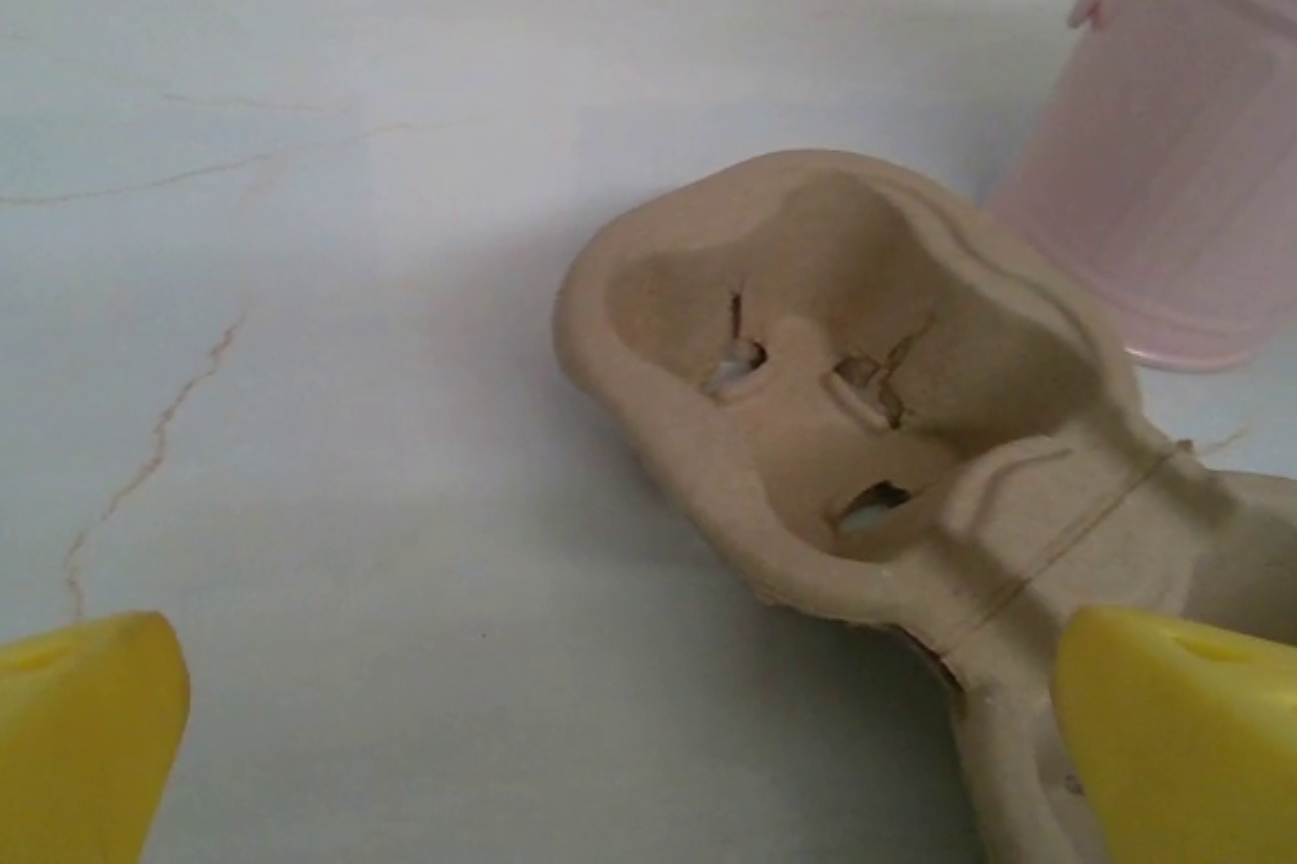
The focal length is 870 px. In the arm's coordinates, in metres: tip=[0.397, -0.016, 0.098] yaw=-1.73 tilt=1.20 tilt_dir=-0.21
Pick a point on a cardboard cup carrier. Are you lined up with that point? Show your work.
Cardboard cup carrier: pixel (867, 390)
Where the gripper would land if lowered straight down: (563, 842)
Error right in the image ≈ 0.072 m
Error up in the image ≈ 0.100 m
Image right, in the arm's axes = (cos(yaw), sin(yaw)) = (cos(-1.73), sin(-1.73)) = (-0.159, -0.987)
Image up, in the arm's axes = (-sin(yaw), cos(yaw)) = (0.987, -0.159)
Move = error right × image right + error up × image up = 0.072 × (-0.159, -0.987) + 0.100 × (0.987, -0.159) = (0.087, -0.087) m
Goal = tip + move = (0.397, -0.016) + (0.087, -0.087) = (0.484, -0.103) m
Length of the move = √(0.087² + (-0.087)²) = 0.123 m
Lined up (within 0.02 m)? 0.123 ≥ 0.02, so no
